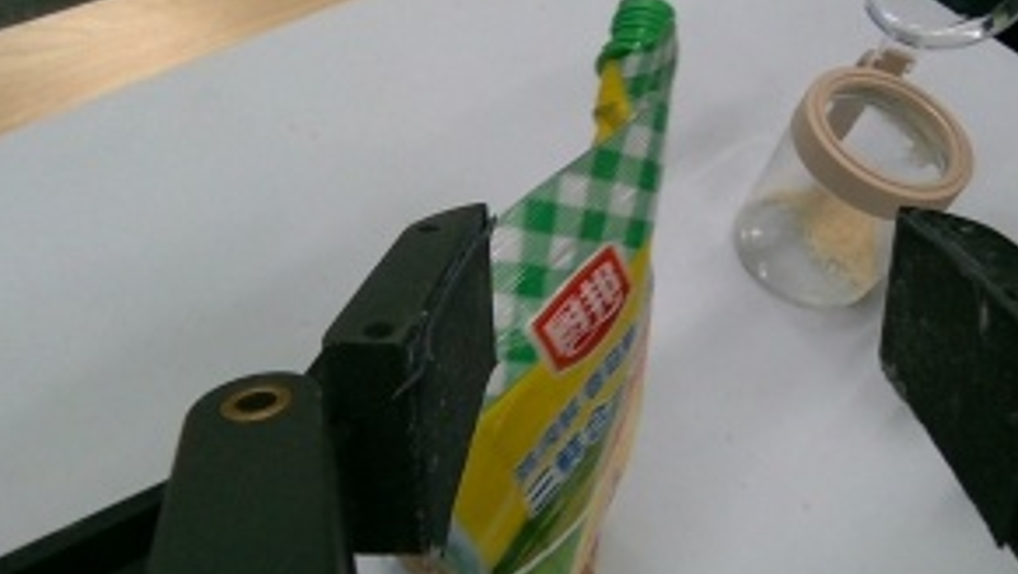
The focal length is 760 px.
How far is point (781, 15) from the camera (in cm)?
52.9
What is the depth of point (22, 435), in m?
0.27
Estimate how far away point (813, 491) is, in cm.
32.6
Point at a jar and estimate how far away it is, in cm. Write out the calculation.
Location: (802, 250)
Edges: (758, 279), (926, 92)
Size in pixels = √((926 - 758)² + (279 - 92)²) = 251 px
Actual size ≈ 11.8 cm
Distance = focal length · actual size / size in pixels = 760 · 11.8 / 251 = 35.7 cm
